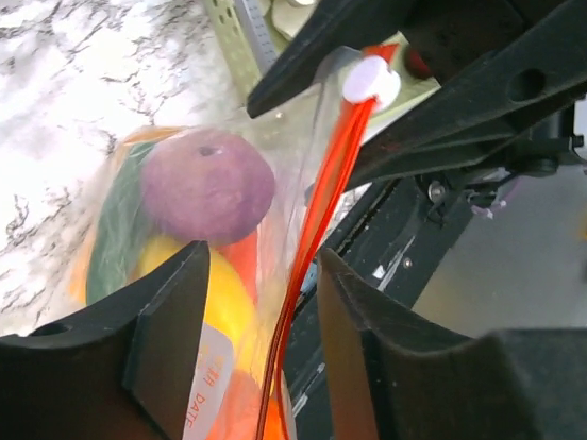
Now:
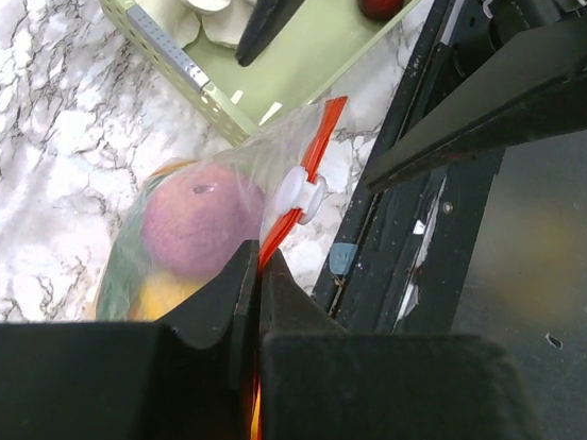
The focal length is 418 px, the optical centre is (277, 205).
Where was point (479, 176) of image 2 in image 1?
[438, 245]
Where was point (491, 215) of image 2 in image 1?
[436, 281]
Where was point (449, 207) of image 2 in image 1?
[408, 263]
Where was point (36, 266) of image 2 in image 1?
[18, 182]
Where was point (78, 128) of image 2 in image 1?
[114, 53]
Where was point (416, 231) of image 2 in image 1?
[376, 274]
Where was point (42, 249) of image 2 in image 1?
[30, 166]
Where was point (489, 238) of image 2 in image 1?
[427, 300]
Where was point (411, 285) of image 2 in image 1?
hidden
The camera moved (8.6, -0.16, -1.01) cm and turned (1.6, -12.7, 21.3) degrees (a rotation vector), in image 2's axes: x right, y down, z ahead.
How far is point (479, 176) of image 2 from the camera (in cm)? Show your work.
Match in image 1: (438, 245)
Lens distortion: small
Corrected for the turn = (438, 245) rotated by (-1.6, 12.7, -21.3) degrees = (561, 175)
Parallax in x = 561 - 479 = 82 px
Pixels from centre = 561 - 277 = 284 px
Depth = (focal length * move right - pixels from centre * move ahead) / parallax = (418 * 8.6 - 284 * (-1.01)) / 82 = (3594.8 - (-286.84)) / 82 = 3881.64 / 82 = 47.3 cm
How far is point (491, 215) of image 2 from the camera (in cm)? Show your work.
Match in image 1: (436, 281)
Lens distortion: small
Corrected for the turn = (436, 281) rotated by (-1.6, 12.7, -21.3) degrees = (575, 213)
Parallax in x = 575 - 491 = 84 px
Pixels from centre = 575 - 277 = 298 px
Depth = (focal length * move right - pixels from centre * move ahead) / parallax = (418 * 8.6 - 298 * (-1.01)) / 84 = (3594.8 - (-300.98)) / 84 = 3895.78 / 84 = 46.4 cm
